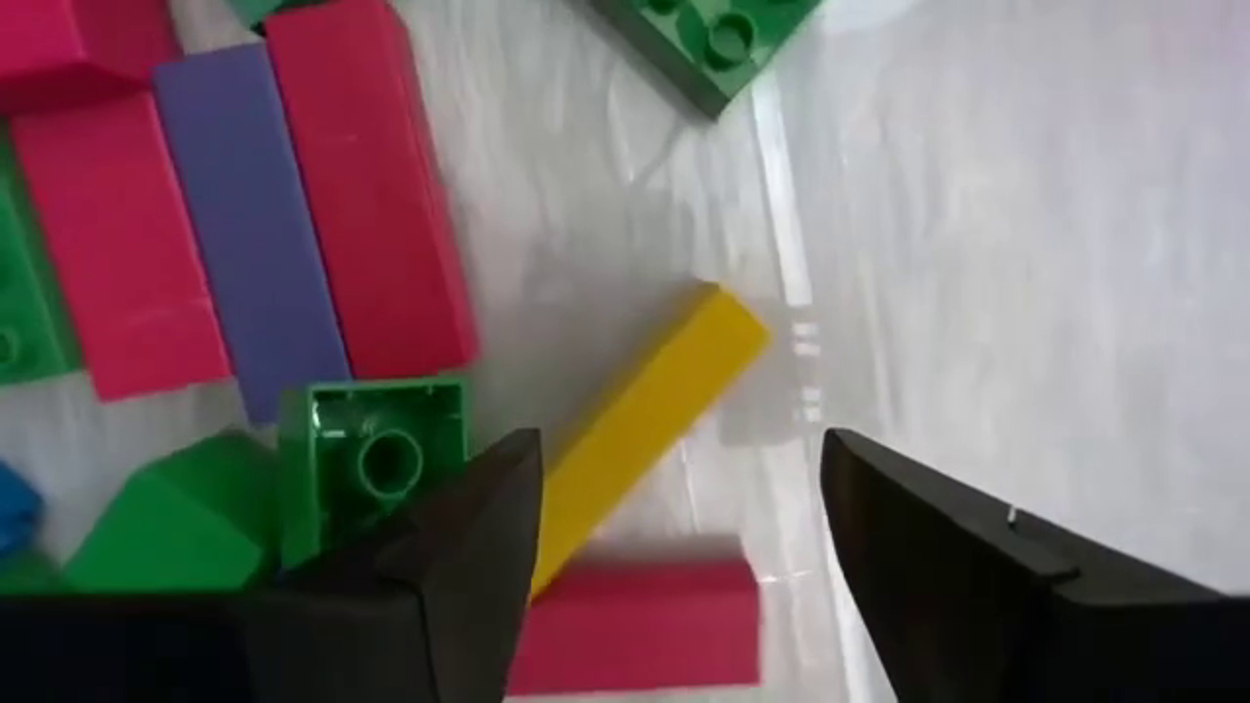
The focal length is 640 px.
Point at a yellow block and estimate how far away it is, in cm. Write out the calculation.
Location: (709, 348)
Opposite edges: (596, 412), (652, 464)
Span in the image = √((652 - 596)² + (464 - 412)²) = 76 px
True span ≈ 1.5 cm
Depth = focal length × true span / span in the image = 640 × 1.5 / 76 = 12.6 cm
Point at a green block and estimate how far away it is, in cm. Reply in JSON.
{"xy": [372, 436], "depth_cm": 11.6}
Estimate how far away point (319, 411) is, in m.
0.113
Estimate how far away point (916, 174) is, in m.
0.144
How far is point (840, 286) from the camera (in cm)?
14.7
